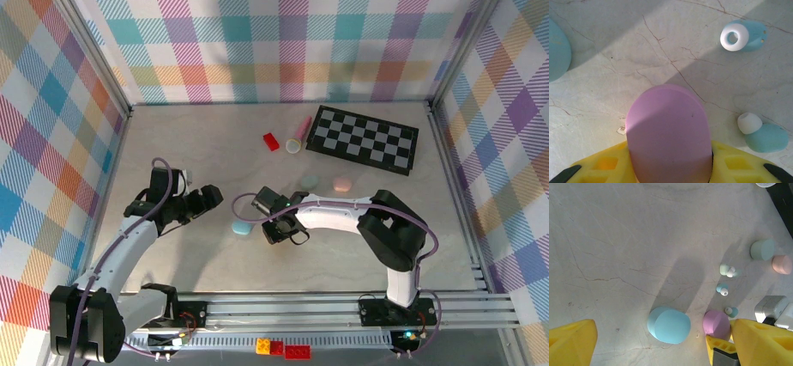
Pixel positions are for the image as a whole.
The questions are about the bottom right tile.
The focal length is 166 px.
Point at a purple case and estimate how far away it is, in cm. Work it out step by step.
Location: (716, 324)
Endpoints: (703, 320), (730, 327)
Apparent size = sqrt((730 - 703)**2 + (327 - 320)**2) = 28 px
Actual size ~ 4.5 cm
Depth = focal length * actual size / apparent size = 166 * 4.5 / 28 = 26.7 cm
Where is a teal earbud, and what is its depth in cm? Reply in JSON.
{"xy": [731, 311], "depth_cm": 29.5}
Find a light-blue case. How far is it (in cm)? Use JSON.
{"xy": [668, 324], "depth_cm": 19.8}
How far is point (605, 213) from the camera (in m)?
0.177
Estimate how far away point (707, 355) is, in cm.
28.0
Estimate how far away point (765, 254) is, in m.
0.327
